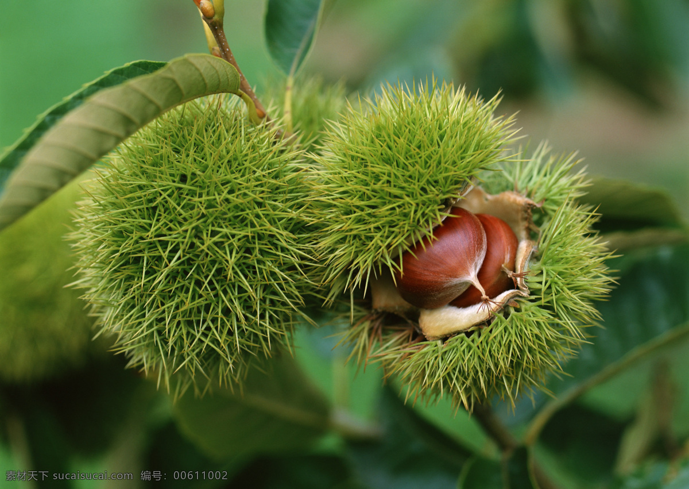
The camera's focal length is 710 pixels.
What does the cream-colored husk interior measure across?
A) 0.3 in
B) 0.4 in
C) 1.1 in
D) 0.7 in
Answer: C
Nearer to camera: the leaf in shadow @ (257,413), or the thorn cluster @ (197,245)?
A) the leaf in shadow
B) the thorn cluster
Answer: B
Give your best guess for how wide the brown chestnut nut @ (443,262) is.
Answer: 1.0 in
